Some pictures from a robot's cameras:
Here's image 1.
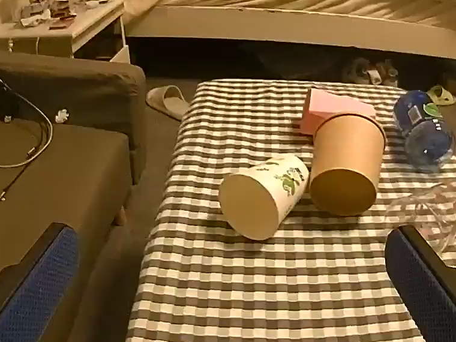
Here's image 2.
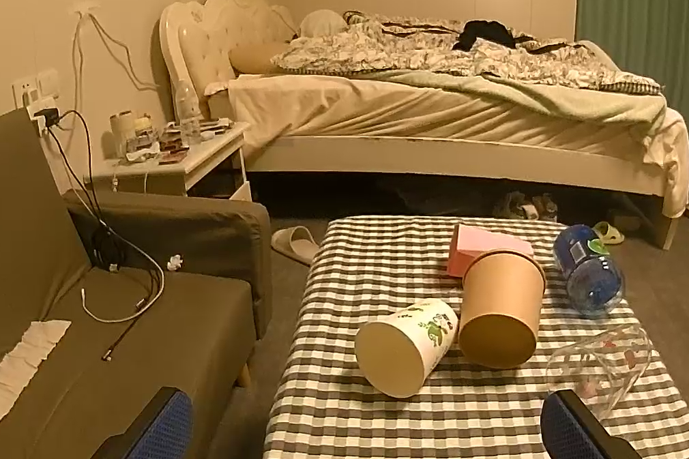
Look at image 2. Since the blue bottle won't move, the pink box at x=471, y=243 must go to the right in the image to meet it.
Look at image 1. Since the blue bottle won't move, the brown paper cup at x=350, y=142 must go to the right in the image to meet it.
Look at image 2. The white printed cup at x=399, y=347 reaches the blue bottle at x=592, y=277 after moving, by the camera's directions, 224 millimetres right, 55 millimetres up and 88 millimetres forward.
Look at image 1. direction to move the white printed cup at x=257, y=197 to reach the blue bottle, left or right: right
